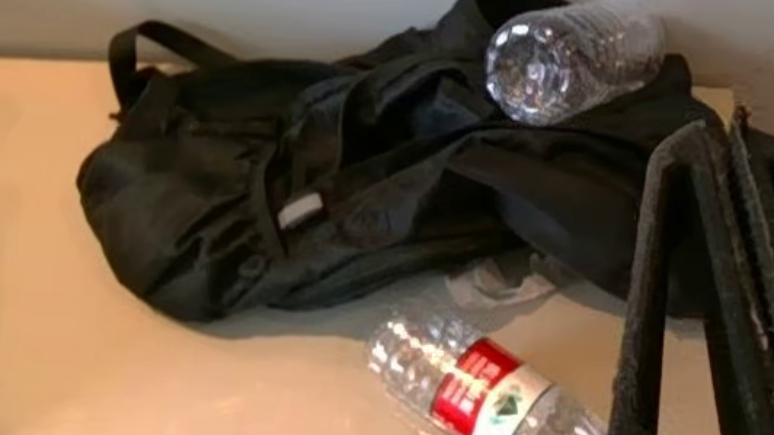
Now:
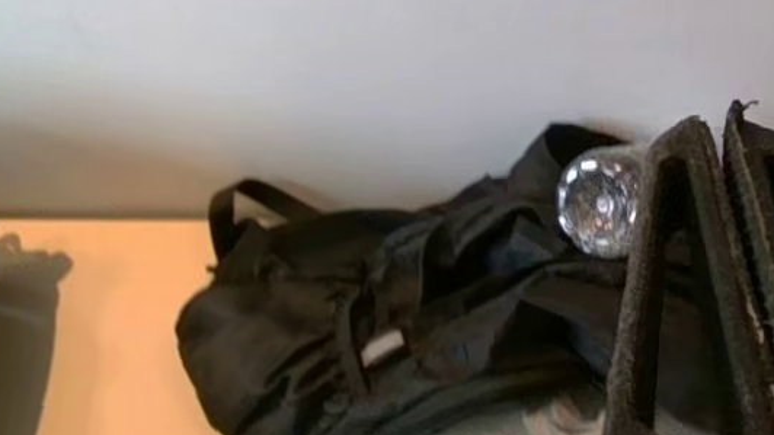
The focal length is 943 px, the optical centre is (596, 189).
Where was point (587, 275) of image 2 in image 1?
[513, 143]
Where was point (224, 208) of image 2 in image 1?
[125, 52]
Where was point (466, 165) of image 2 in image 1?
[387, 14]
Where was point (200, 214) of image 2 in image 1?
[98, 55]
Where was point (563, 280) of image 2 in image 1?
[490, 147]
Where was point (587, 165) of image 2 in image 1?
[518, 29]
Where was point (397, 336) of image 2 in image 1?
[316, 199]
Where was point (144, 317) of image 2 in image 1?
[42, 164]
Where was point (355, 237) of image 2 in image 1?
[269, 89]
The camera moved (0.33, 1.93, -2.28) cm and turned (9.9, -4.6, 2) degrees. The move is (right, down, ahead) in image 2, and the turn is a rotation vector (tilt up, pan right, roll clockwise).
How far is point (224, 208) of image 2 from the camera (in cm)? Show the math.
Same point in image 1: (125, 52)
Lens distortion: small
Corrected for the turn = (125, 52) rotated by (-9.9, 4.6, -2) degrees = (218, 232)
Disparity in y = 232 - 208 = 24 px
Pixels from centre = 232 - 189 = 43 px
Depth = (focal length · move down - pixels from centre · move ahead) / disparity = (943 · 1.93 - 43 · (-2.28)) / 24 = (1819.99 - (-98.04)) / 24 = 1918.03 / 24 = 79.9 cm
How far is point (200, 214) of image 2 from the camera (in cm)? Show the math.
Same point in image 1: (98, 55)
Lens distortion: small
Corrected for the turn = (98, 55) rotated by (-9.9, 4.6, -2) degrees = (193, 236)
Disparity in y = 236 - 214 = 22 px
Pixels from centre = 236 - 189 = 47 px
Depth = (focal length · move down - pixels from centre · move ahead) / disparity = (943 · 1.93 - 47 · (-2.28)) / 22 = (1819.99 - (-107.16)) / 22 = 1927.15 / 22 = 87.6 cm
